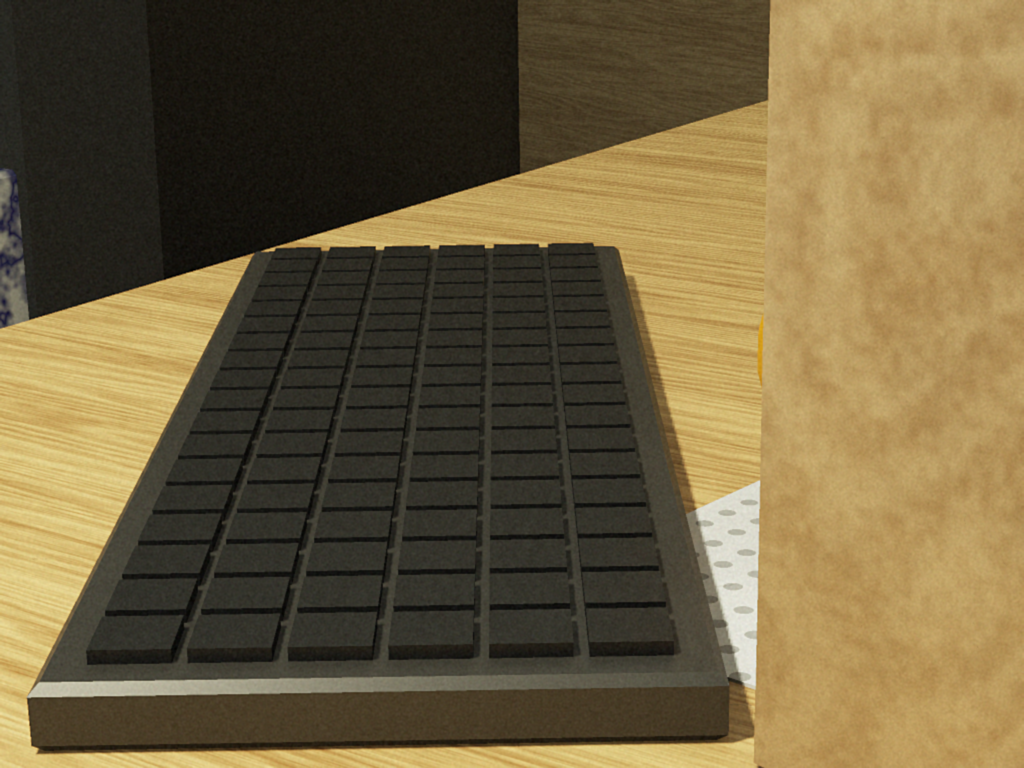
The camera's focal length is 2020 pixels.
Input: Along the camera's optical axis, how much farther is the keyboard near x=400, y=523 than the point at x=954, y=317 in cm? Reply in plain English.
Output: The distance from the camera to the keyboard near x=400, y=523 exceeds that to the point at x=954, y=317 by 13.6 cm.
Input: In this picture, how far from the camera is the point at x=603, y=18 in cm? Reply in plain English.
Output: Seen from the camera, the point at x=603, y=18 lies at a depth of 425.5 cm.
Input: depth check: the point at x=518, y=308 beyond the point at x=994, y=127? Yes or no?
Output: Yes.
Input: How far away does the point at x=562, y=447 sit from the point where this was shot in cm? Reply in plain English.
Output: The point at x=562, y=447 sits 50.1 cm from the camera.
